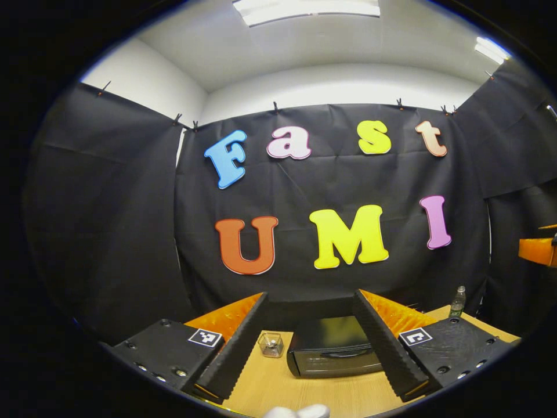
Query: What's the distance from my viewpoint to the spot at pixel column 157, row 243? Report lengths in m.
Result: 0.729
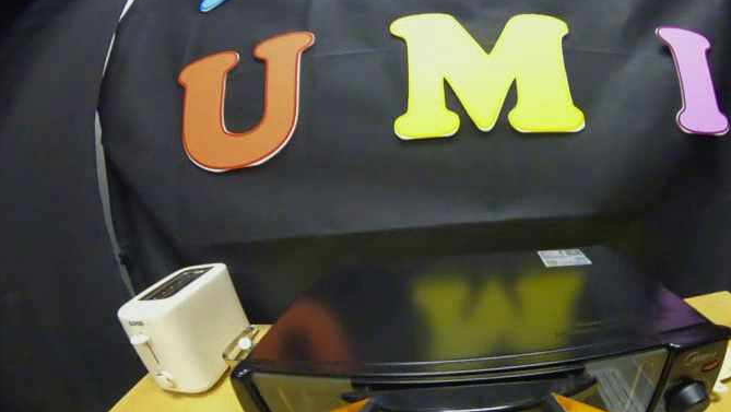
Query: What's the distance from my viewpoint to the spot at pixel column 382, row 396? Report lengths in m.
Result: 0.155
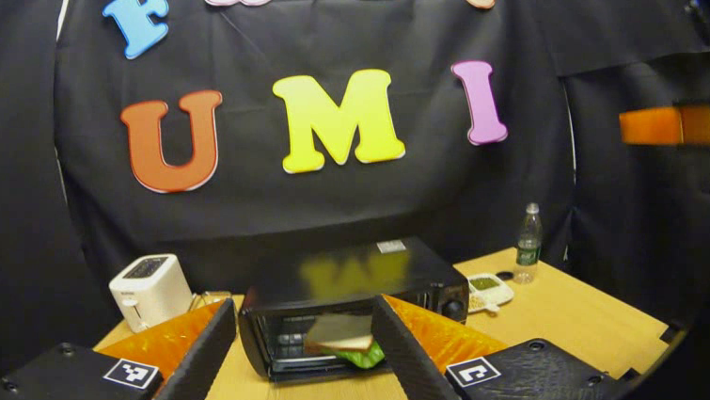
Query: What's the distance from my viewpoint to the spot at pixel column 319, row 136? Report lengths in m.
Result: 0.763
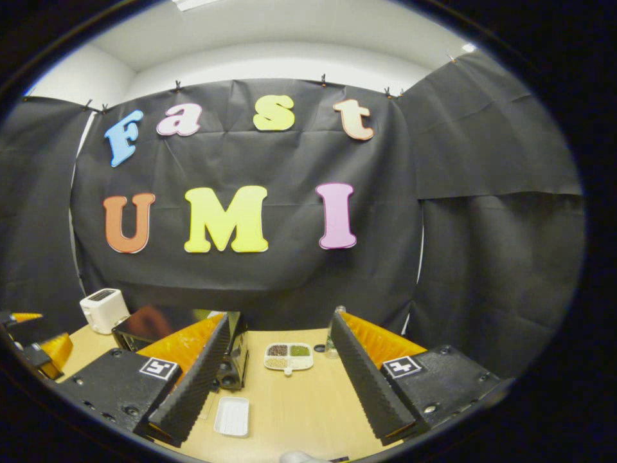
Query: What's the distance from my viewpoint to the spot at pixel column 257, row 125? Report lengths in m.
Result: 0.791
